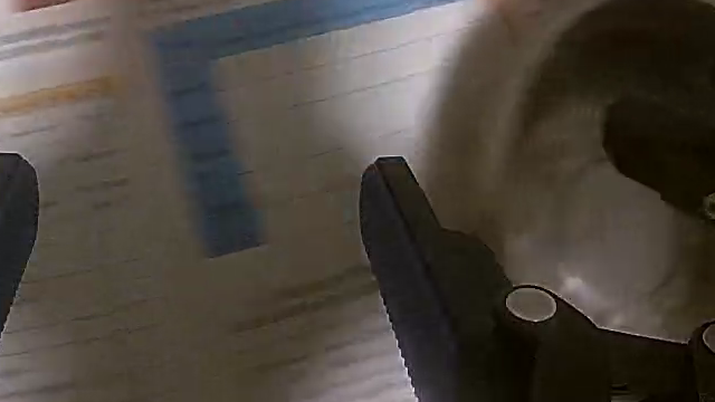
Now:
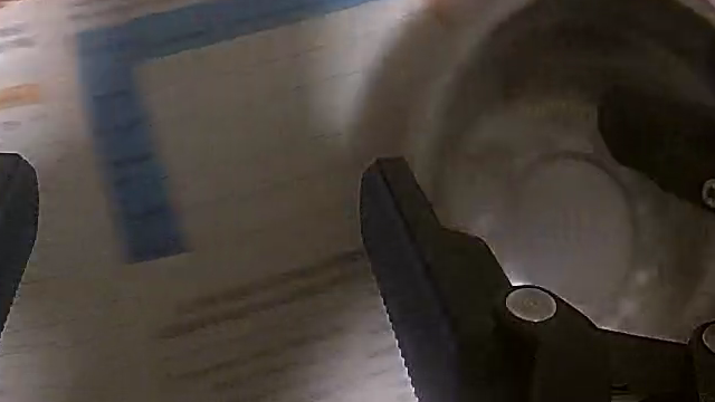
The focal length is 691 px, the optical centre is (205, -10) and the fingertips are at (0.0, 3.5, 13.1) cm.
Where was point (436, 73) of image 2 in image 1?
[502, 77]
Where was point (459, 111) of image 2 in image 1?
[523, 115]
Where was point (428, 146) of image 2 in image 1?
[497, 150]
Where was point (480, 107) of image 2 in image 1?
[540, 112]
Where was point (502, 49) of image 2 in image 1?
[563, 56]
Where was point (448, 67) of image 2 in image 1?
[513, 71]
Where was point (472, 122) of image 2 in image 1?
[531, 126]
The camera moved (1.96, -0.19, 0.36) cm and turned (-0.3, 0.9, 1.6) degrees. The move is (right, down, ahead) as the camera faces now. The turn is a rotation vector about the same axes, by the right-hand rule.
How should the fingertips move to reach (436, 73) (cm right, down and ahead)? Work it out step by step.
Same point in image 1: (502, 77)
Lens distortion: too large to triangulate
Depth ≈ 16.5 cm
Right of the camera ≈ 5.8 cm
Down from the camera ≈ 2.1 cm
Offset = (right, down, depth) - fingertips = (5.8, 2.1, 16.5) - (0.0, 3.5, 13.1) = (5.8, -1.4, 3.4) cm
Between the fingers? no
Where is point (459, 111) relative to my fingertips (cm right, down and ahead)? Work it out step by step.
Same point in image 1: (523, 115)
Lens distortion: too large to triangulate
Depth ≈ 16.9 cm
Right of the camera ≈ 6.6 cm
Down from the camera ≈ 3.1 cm
Offset = (right, down, depth) - fingertips = (6.6, 3.1, 16.9) - (0.0, 3.5, 13.1) = (6.6, -0.4, 3.8) cm
Between the fingers? no
